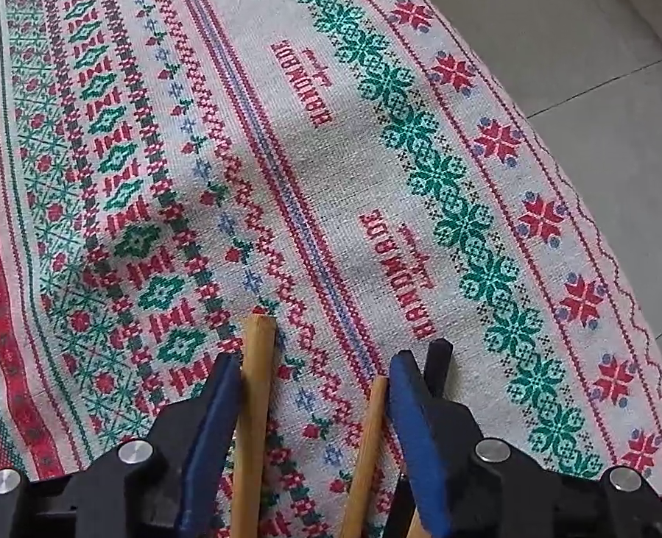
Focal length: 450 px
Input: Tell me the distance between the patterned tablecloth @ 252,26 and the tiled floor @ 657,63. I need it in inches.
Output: 25.0 in
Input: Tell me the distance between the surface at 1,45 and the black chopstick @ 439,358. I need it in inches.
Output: 9.2 in
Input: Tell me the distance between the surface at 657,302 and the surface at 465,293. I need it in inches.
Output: 18.3 in
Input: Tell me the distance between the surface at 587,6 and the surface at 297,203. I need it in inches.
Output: 25.0 in
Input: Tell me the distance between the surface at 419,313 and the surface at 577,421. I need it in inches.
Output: 2.4 in
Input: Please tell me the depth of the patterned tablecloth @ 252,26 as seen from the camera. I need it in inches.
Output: 5.7 in
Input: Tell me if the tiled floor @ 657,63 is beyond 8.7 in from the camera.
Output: yes
